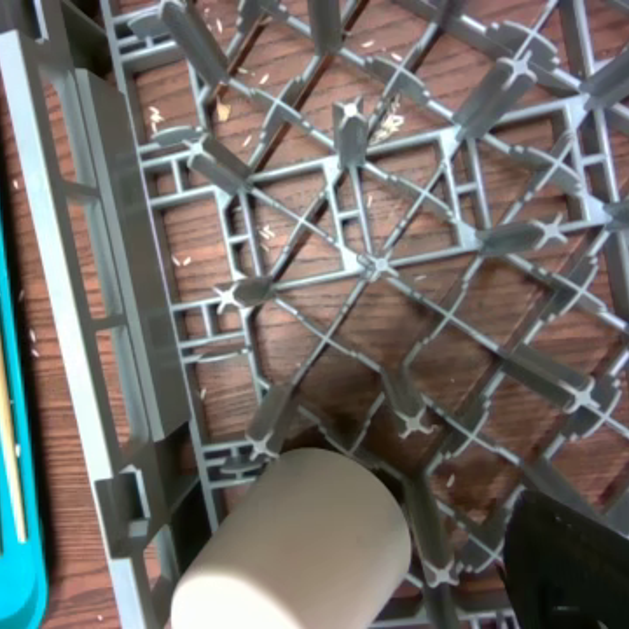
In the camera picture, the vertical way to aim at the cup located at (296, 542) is down.
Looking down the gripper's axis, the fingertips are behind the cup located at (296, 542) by seven centimetres.
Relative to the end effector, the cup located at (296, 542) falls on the right.
